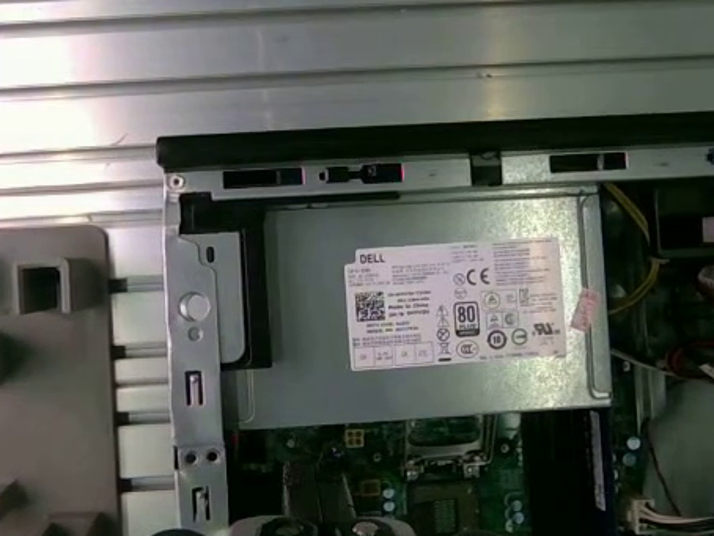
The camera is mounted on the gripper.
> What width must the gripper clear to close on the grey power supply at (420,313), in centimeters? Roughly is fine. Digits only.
8
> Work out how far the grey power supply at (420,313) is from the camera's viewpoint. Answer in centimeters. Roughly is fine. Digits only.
22
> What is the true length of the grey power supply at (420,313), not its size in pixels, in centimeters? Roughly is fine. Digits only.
11
